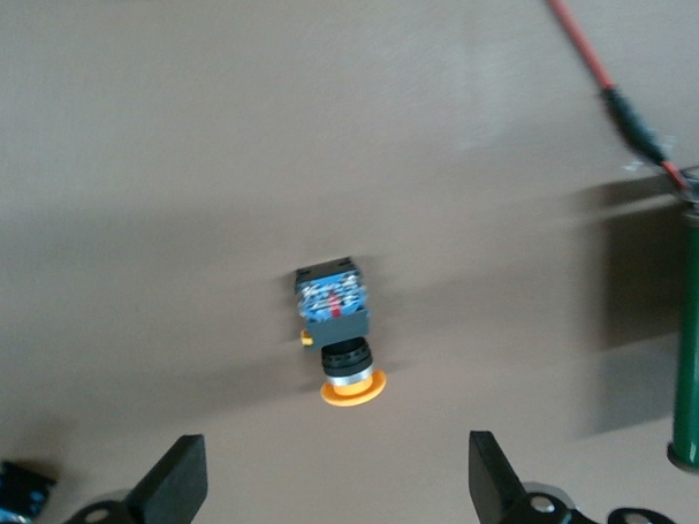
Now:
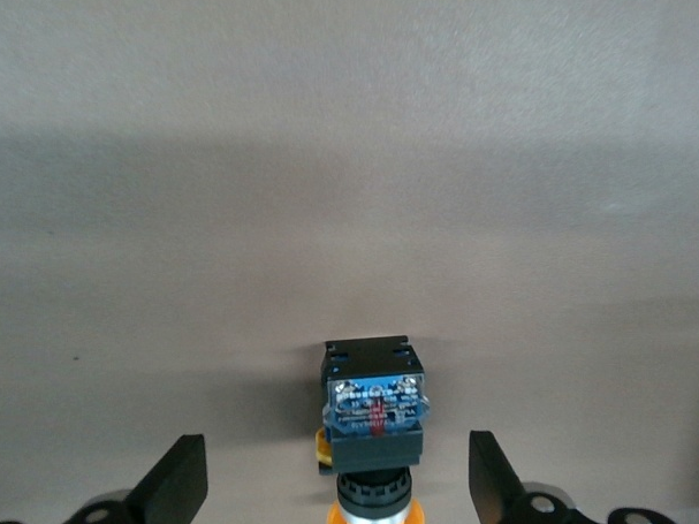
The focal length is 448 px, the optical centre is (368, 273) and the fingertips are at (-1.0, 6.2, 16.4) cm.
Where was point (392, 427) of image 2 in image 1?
[345, 309]
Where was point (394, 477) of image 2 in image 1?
[356, 347]
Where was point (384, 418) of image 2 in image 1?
[338, 304]
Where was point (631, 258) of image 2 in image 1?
[492, 176]
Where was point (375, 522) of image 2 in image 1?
[349, 377]
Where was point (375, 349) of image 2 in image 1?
[328, 265]
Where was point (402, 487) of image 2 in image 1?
[363, 353]
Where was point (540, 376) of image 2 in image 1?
[449, 270]
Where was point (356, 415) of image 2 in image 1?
[320, 304]
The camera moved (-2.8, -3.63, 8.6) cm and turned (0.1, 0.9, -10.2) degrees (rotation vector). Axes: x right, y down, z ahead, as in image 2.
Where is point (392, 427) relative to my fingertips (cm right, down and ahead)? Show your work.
Same point in image 1: (345, 309)
Lens distortion: small
Without the rotation = (345, 309) rotated by (-0.1, -0.9, 10.2) degrees = (332, 305)
Disparity in y = 305 - 427 = -122 px
Pixels from centre = 305 - 273 = 32 px
Depth = (focal length * move down - pixels from centre * move ahead) / disparity = (448 * (-3.63) - 32 * 8.6) / (-122) = (-1626.24 - 275.2) / (-122) = -1901.44 / (-122) = 15.6 cm
Right of the camera = (x - centre x) * depth / focal length = (392 - 368) * 15.6 / 448 = 0.8 cm
Down from the camera = (y - centre y) * depth / focal length = (427 - 273) * 15.6 / 448 = 5.4 cm
Offset = (right, down, depth) - fingertips = (0.8, 5.4, 15.6) - (-1.0, 6.2, 16.4) = (1.8, -0.8, -0.8) cm
Would closing now pinch that exact spot? yes
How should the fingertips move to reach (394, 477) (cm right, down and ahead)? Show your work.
Same point in image 1: (356, 347)
Lens distortion: small
Without the rotation = (356, 347) rotated by (-0.1, -0.9, 10.2) degrees = (336, 344)
Disparity in y = 344 - 477 = -133 px
Pixels from centre = 344 - 273 = 71 px
Depth = (focal length * move down - pixels from centre * move ahead) / disparity = (448 * (-3.63) - 71 * 8.6) / (-133) = (-1626.24 - 610.6) / (-133) = -2236.84 / (-133) = 16.8 cm
Right of the camera = (x - centre x) * depth / focal length = (394 - 368) * 16.8 / 448 = 1.0 cm
Down from the camera = (y - centre y) * depth / focal length = (477 - 273) * 16.8 / 448 = 7.7 cm
Offset = (right, down, depth) - fingertips = (1.0, 7.7, 16.8) - (-1.0, 6.2, 16.4) = (2.0, 1.5, 0.4) cm
Would closing now pinch that exact spot? maybe
